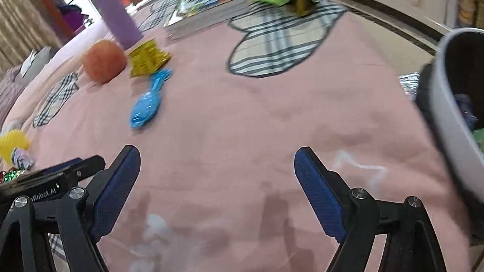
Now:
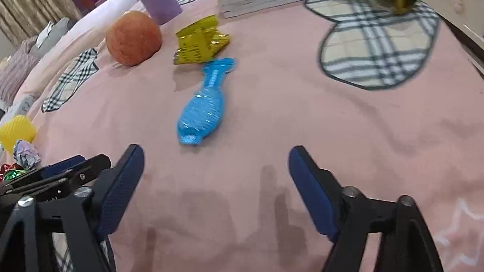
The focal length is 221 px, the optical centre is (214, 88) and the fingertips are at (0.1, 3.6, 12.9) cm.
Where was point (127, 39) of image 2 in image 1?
[99, 62]
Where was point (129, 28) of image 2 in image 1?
[100, 53]
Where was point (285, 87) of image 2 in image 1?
[201, 84]
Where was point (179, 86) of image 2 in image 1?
[134, 93]
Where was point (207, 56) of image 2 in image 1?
[153, 69]
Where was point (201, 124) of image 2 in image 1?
[142, 113]
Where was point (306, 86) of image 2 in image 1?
[215, 81]
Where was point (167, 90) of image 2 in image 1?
[127, 96]
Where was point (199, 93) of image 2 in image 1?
[144, 94]
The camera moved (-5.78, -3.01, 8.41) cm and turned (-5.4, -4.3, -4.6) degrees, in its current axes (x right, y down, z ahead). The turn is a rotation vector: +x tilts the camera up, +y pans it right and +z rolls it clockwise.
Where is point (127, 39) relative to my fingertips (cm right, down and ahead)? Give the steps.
Match in image 1: (99, 62)
Lens distortion: too large to triangulate
Depth ≈ 31.2 cm
Right of the camera ≈ -13.3 cm
Down from the camera ≈ -7.5 cm
From the fingertips = (right, down, depth) - fingertips = (-13.3, -7.5, 31.2) - (0.1, 3.6, 12.9) = (-13.4, -11.1, 18.3) cm
Would the fingertips close on that exact spot? no
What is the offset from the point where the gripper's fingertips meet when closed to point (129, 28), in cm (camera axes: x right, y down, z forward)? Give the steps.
Match in image 1: (100, 53)
Lens distortion: too large to triangulate
Depth ≈ 31.2 cm
Right of the camera ≈ -13.1 cm
Down from the camera ≈ -9.3 cm
From the fingertips = (right, down, depth) - fingertips = (-13.1, -9.3, 31.2) - (0.1, 3.6, 12.9) = (-13.2, -12.9, 18.3) cm
Would the fingertips close on that exact spot? no
